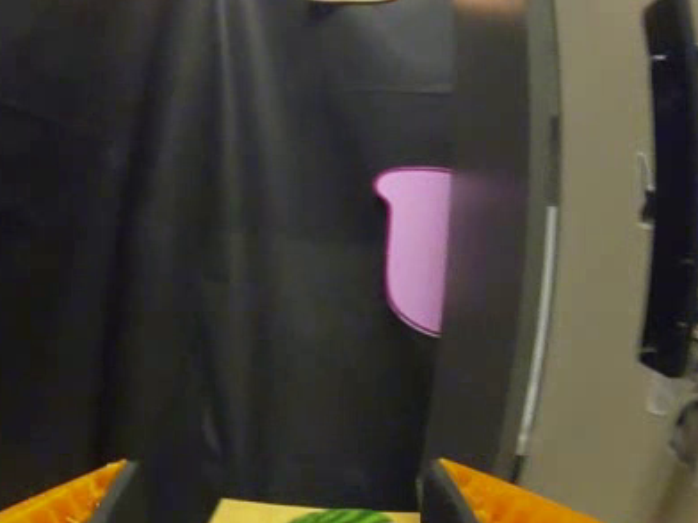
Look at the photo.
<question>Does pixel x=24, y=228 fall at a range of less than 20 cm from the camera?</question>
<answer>No</answer>
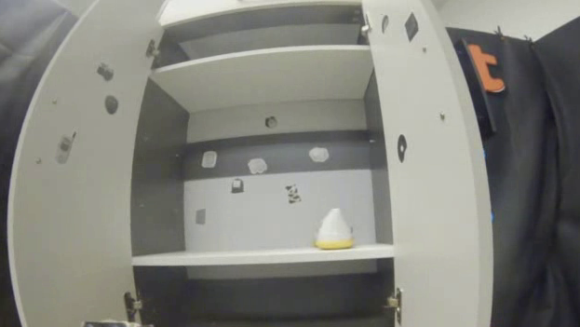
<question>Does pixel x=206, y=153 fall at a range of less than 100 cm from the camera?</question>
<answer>Yes</answer>
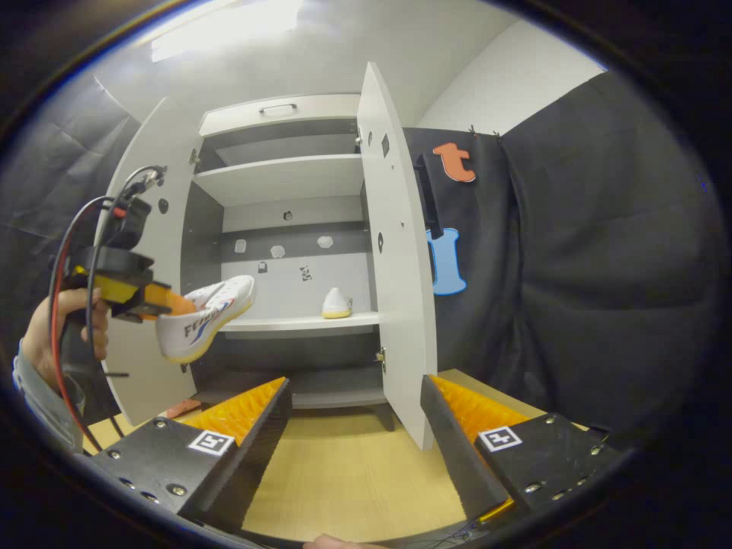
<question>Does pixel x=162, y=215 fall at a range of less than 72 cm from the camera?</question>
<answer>Yes</answer>
